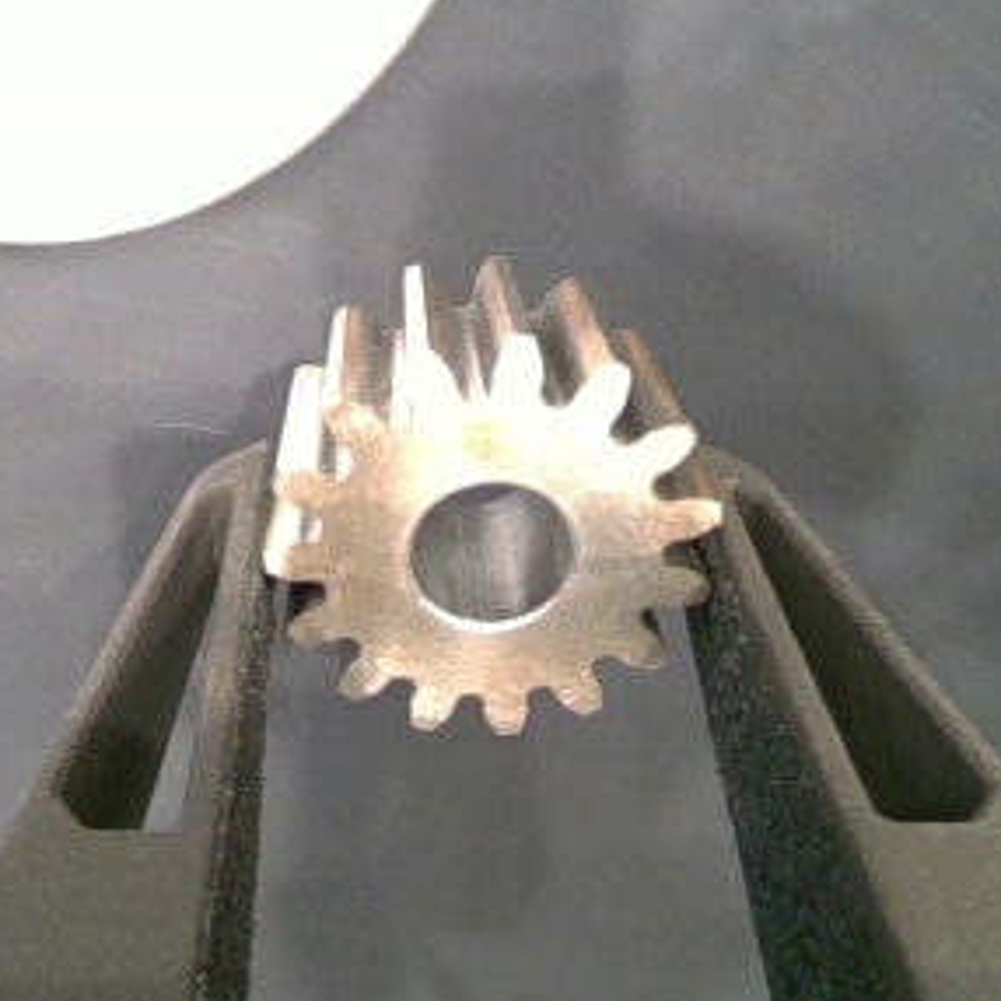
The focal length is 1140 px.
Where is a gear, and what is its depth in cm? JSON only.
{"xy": [477, 526], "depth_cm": 11.1}
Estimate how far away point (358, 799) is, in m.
0.196
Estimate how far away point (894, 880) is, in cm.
7.1
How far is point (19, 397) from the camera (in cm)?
17.5
